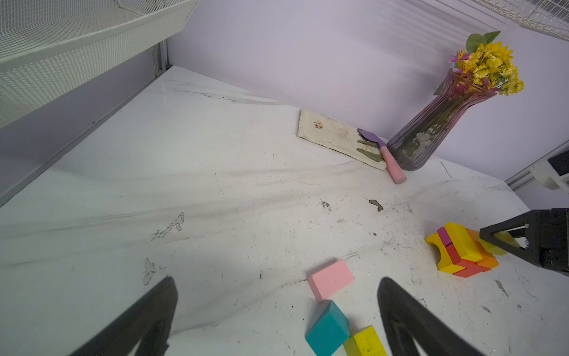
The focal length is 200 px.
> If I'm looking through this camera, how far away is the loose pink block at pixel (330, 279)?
0.268 m
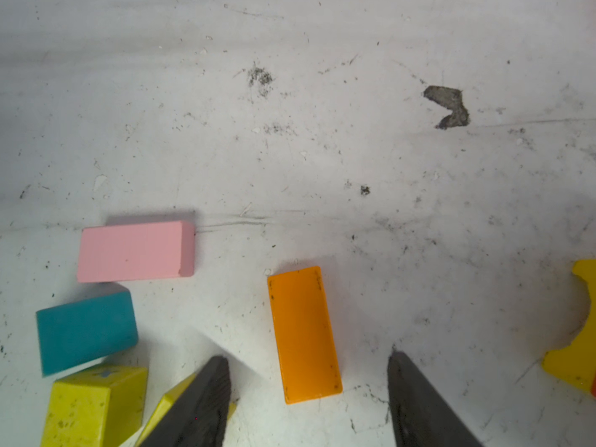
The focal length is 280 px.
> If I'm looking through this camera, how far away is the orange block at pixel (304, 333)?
0.143 m
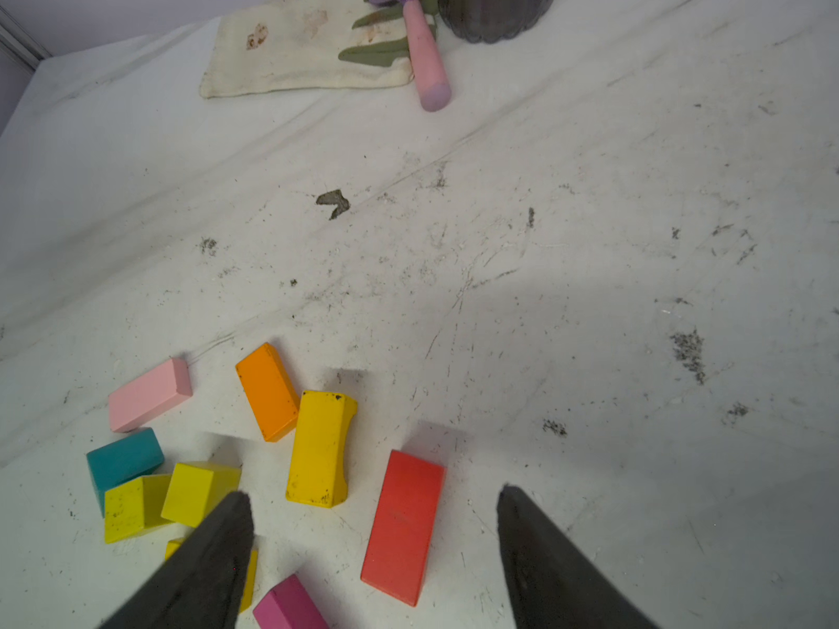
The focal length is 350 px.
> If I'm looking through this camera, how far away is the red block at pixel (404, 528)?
0.181 m
